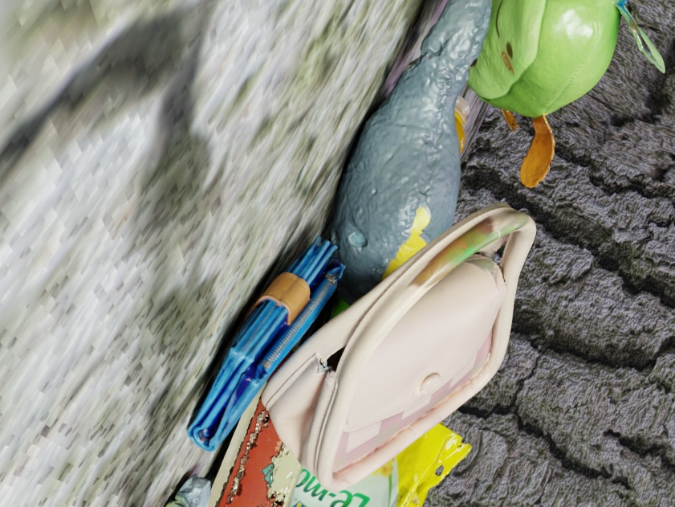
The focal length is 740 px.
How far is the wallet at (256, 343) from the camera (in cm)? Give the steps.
Edges: (336, 244), (189, 439)
Actual size: about 16.3 cm
Size in pixels = sqrt((336 - 189)^2 + (439 - 244)^2) = 244 px
Distance from the camera = focal length * actual size / size in pixels = 740 * 16.3 / 244 = 49.4 cm
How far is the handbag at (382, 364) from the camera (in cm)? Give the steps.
Edges: (275, 430), (536, 226)
Actual size: about 22.8 cm
Size in pixels = sqrt((536 - 275)^2 + (430 - 226)^2) = 331 px
Distance from the camera = focal length * actual size / size in pixels = 740 * 22.8 / 331 = 51.0 cm
